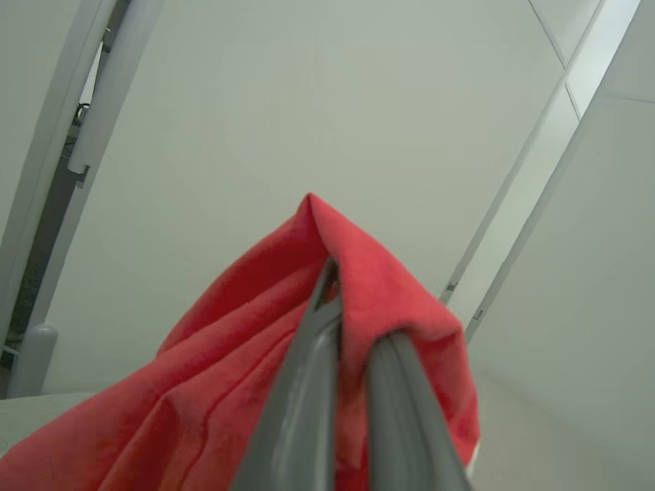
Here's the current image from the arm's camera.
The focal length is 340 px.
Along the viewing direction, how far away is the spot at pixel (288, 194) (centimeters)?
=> Approx. 65.5 centimeters.
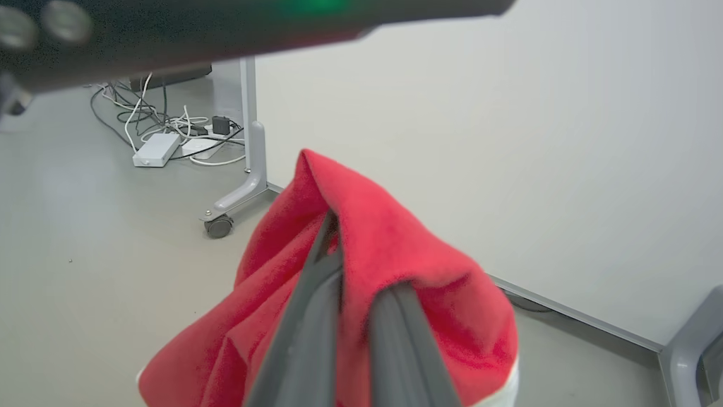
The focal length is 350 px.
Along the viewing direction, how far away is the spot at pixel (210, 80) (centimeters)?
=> Approx. 199.5 centimeters.
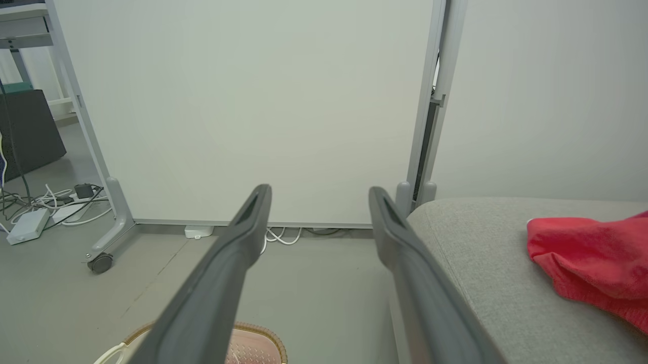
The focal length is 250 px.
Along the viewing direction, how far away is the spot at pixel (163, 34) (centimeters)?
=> Approx. 61.2 centimeters.
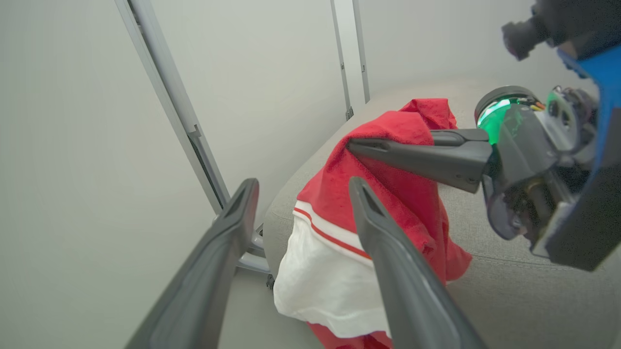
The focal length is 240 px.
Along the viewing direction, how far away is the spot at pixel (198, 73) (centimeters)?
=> Approx. 63.1 centimeters.
